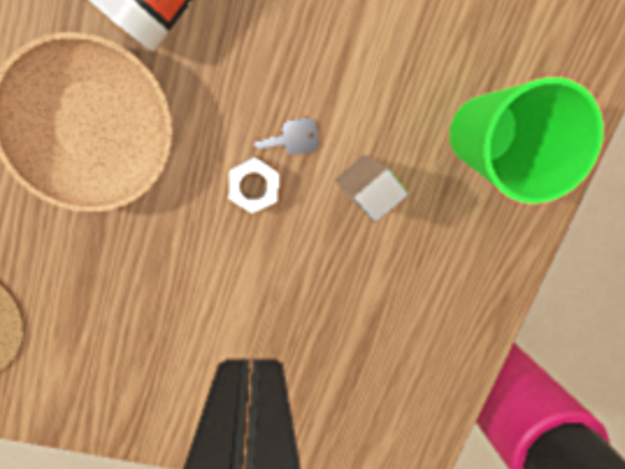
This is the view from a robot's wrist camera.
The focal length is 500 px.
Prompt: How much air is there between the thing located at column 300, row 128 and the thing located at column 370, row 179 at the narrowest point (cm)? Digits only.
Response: 2.6

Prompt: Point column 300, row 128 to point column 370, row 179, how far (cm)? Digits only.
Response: 7.0

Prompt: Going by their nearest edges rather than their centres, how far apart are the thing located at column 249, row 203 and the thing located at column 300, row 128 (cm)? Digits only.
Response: 0.7

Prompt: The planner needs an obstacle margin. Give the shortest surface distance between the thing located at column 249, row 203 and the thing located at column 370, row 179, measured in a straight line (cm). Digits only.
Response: 4.3

